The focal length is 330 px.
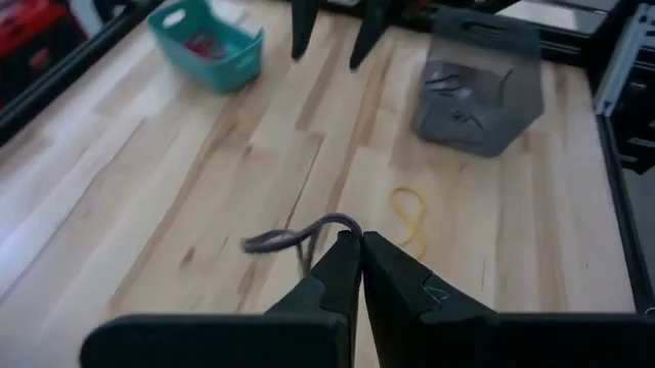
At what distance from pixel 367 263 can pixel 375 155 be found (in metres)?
0.338

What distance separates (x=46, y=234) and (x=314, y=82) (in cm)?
36.8

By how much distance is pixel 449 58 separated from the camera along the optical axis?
1.704 ft

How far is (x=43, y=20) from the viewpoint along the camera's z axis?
1320mm

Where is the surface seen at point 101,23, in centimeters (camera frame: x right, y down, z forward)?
(-36.6, -26.3, 52.5)

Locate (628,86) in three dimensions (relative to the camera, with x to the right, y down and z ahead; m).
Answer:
(0.491, -0.166, 0.539)

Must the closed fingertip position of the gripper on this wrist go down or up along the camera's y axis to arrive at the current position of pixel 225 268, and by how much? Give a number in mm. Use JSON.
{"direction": "down", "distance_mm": 62}

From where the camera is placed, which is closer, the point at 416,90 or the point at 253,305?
the point at 253,305

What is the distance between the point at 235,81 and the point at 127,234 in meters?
0.236

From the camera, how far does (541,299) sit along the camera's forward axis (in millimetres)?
331

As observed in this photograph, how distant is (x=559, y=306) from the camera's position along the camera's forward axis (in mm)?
327

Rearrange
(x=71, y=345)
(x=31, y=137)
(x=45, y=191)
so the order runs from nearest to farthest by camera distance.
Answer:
(x=71, y=345) → (x=45, y=191) → (x=31, y=137)

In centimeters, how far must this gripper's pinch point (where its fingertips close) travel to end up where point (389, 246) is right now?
1.9

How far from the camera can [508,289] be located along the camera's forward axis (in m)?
0.334

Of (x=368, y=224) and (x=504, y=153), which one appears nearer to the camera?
(x=368, y=224)

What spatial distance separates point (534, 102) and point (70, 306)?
52.7 cm

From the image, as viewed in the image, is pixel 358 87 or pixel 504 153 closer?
pixel 504 153

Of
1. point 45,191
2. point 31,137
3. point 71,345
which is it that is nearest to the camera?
point 71,345

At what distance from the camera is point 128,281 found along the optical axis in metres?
0.317

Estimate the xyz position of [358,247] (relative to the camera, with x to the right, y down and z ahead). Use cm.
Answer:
(0.8, 1.7, 9.2)

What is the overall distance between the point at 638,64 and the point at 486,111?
367 millimetres

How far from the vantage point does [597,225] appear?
0.381m

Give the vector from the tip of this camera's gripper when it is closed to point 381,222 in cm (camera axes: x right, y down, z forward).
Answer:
(4.6, 2.0, 25.8)

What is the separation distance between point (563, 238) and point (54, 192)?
0.570 meters

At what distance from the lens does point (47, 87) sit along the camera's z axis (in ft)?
1.407

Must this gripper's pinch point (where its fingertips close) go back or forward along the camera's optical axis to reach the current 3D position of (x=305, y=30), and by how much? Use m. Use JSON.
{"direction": "forward", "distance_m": 0.137}

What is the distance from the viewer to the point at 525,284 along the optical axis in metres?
0.338
